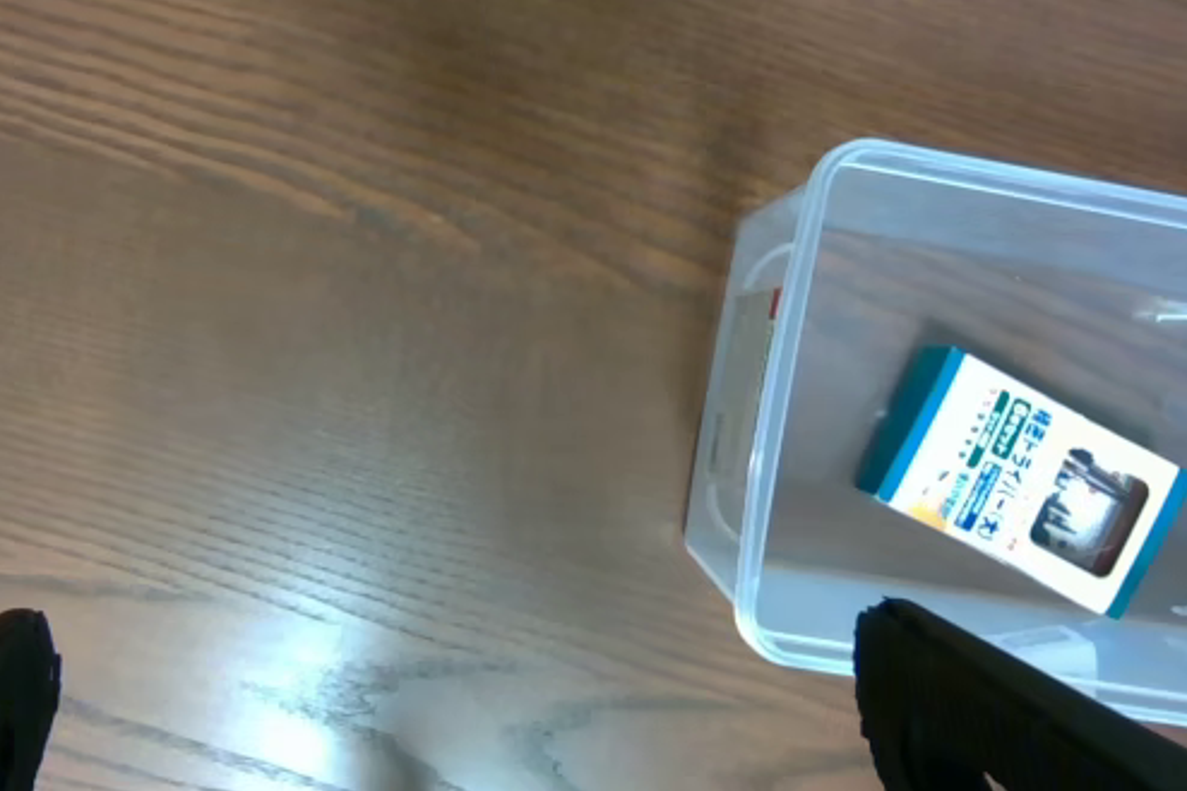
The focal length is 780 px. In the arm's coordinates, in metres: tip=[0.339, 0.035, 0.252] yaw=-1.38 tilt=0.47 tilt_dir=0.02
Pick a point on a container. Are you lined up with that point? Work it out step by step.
Container: pixel (1070, 275)
Going straight down, the gripper lands at: (429, 437)
Gap right in the image ≈ 0.311 m
Gap up in the image ≈ 0.081 m
Image right, in the arm's axes = (cos(yaw), sin(yaw)) = (cos(-1.38), sin(-1.38)) = (0.190, -0.982)
Image up, in the arm's axes = (-sin(yaw), cos(yaw)) = (0.982, 0.190)
Move = gap right × image right + gap up × image up = 0.311 × (0.190, -0.982) + 0.081 × (0.982, 0.190) = (0.139, -0.290) m
New position = tip + move = (0.339, 0.035) + (0.139, -0.290) = (0.478, -0.255) m
Length of the move = √(0.139² + (-0.290)²) = 0.322 m
Lined up (within 0.02 m)? 0.322 ≥ 0.02, so no
